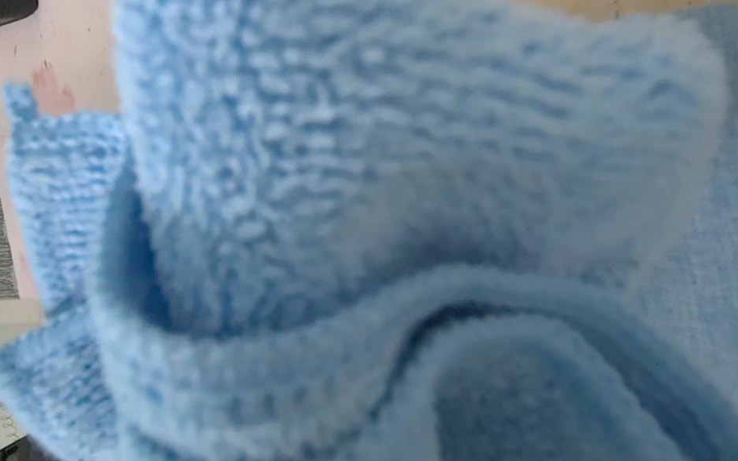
Let me know how far beyond the spot at [681, 317] the spot at [7, 59] sits along the viewing direction.
(A) 17.3 centimetres
(B) 8.0 centimetres
(C) 37.4 centimetres

(C)

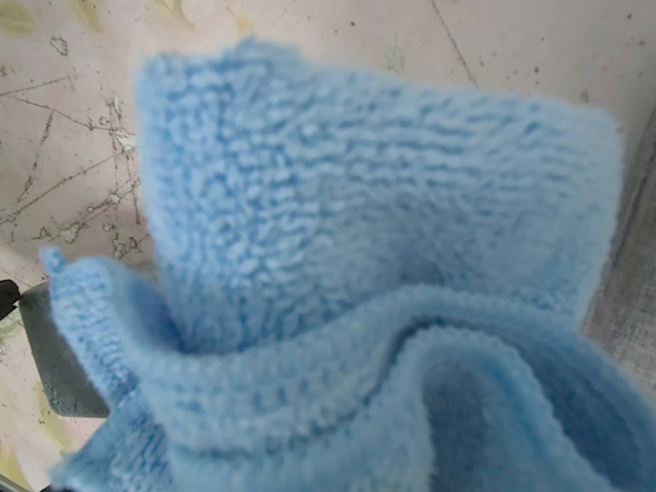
Let me know how far beyond the spot at [145, 50] the spot at [92, 167] sits along the viewing direction.
(A) 2.8 centimetres
(B) 1.3 centimetres
(C) 6.2 centimetres

(A)

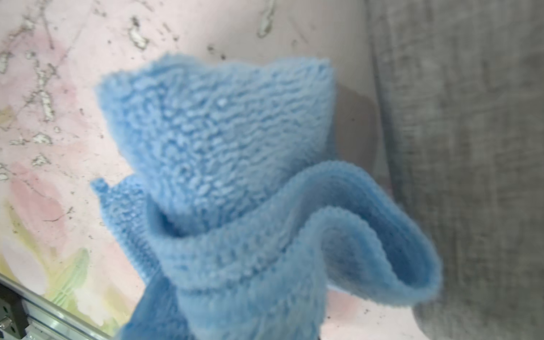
Let me know how far beyond the spot at [496, 149] the spot at [84, 289] sits along the viewing direction.
(A) 16.5 centimetres
(B) 28.4 centimetres

(A)

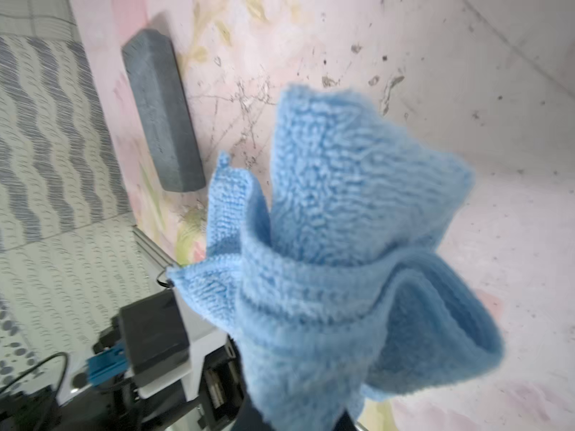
Let me know how far beyond the spot at [519, 341] the spot at [489, 393] sits along the viewing direction.

2.1 centimetres

